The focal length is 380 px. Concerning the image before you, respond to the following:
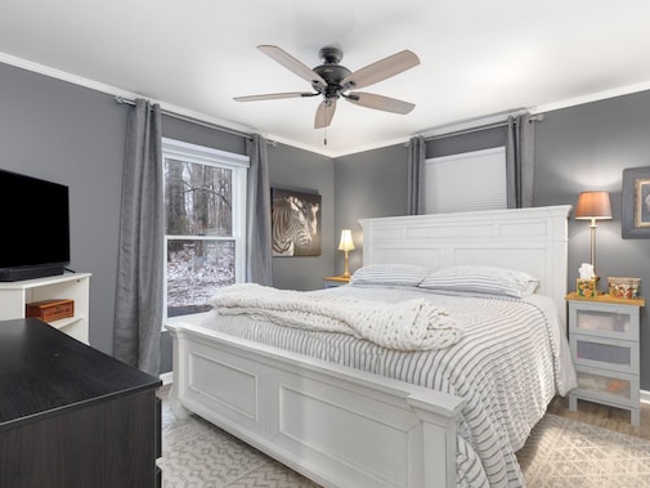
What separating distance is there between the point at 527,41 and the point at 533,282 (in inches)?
70.4

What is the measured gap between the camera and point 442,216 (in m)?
3.72

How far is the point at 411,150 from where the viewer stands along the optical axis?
13.6 feet

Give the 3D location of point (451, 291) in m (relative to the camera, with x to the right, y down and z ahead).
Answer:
(1.04, 0.39, 3.03)

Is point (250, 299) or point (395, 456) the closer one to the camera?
point (395, 456)

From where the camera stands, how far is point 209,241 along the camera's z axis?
13.1 feet

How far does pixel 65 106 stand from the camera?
3.00 metres

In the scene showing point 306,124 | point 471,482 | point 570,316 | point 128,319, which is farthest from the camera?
point 306,124

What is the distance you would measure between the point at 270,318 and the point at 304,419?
0.58 metres

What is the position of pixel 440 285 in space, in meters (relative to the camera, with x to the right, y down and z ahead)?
(0.98, 0.35, 3.10)

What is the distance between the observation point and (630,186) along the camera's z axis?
2.80 m

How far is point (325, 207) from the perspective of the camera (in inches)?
195

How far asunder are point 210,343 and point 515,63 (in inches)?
109

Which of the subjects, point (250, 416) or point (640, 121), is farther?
point (640, 121)

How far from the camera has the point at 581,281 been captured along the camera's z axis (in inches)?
109

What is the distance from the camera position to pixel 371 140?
14.7 ft

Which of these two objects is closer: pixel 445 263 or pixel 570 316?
pixel 570 316

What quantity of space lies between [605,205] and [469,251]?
45.2 inches

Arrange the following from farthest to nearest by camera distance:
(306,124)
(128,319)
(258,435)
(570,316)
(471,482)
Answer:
(306,124)
(128,319)
(570,316)
(258,435)
(471,482)

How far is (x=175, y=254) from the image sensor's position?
3.72m

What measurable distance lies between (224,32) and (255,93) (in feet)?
2.80

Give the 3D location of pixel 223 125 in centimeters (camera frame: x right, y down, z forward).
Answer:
(-102, -119, 394)

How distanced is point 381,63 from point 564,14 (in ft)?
3.49
